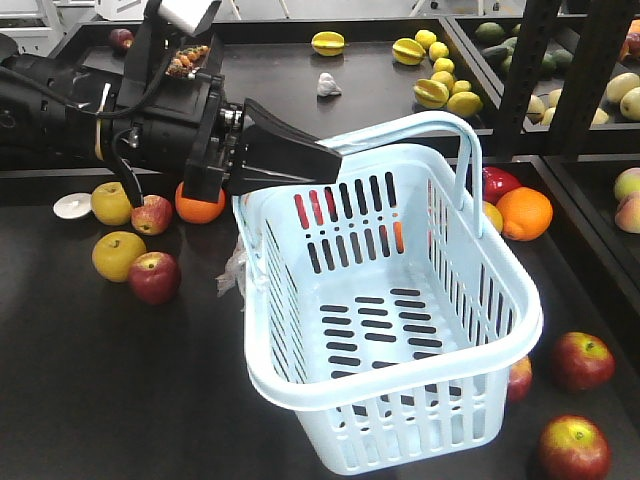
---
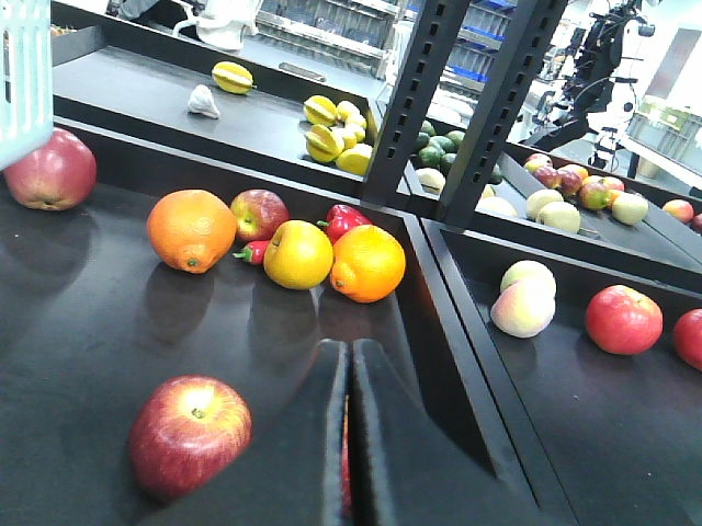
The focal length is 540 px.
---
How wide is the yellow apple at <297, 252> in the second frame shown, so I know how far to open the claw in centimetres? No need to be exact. 8
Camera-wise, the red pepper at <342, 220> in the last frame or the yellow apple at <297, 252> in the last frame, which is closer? yellow apple
